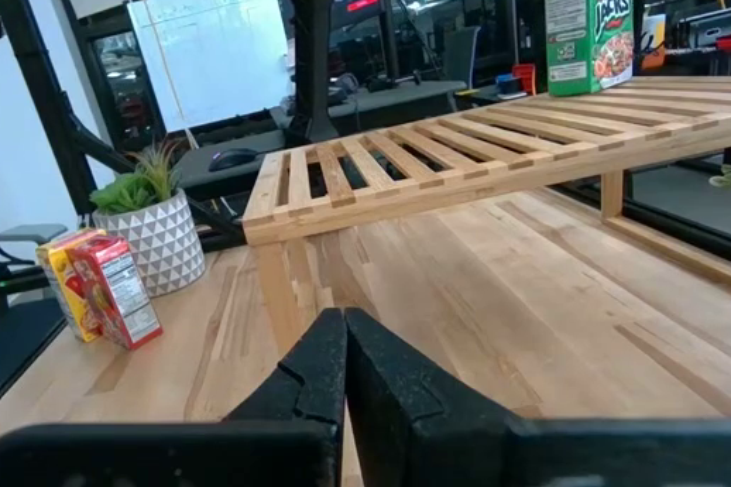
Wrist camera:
[INFO] distance from camera to the green cereal box at (587, 16): 39 cm
[INFO] lateral move to align with the red box at (102, 256): 23 cm left
[INFO] TCP correction for the green cereal box at (587, 16): 23 cm right; 11 cm up
